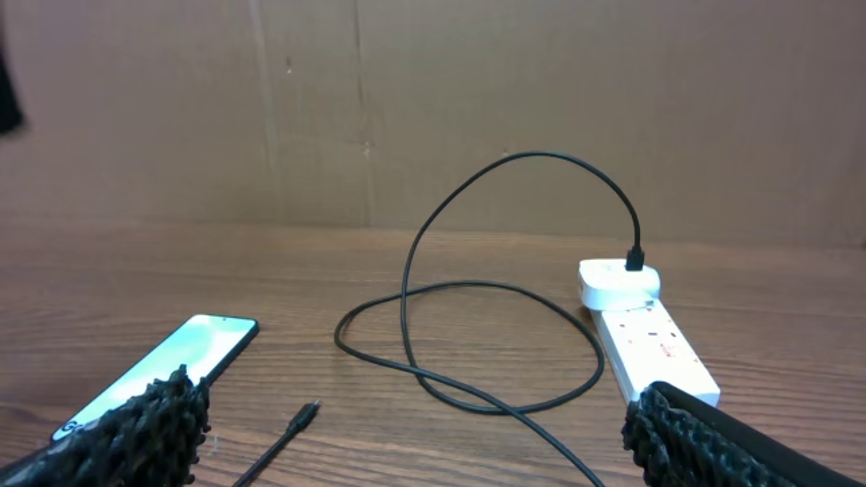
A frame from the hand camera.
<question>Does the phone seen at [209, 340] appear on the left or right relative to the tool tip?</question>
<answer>Left</answer>
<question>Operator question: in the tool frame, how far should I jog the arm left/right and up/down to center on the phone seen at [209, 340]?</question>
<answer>Left by 0.204 meters / down by 0.177 meters</answer>
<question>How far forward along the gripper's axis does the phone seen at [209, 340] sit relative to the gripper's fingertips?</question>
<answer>0.254 meters</answer>
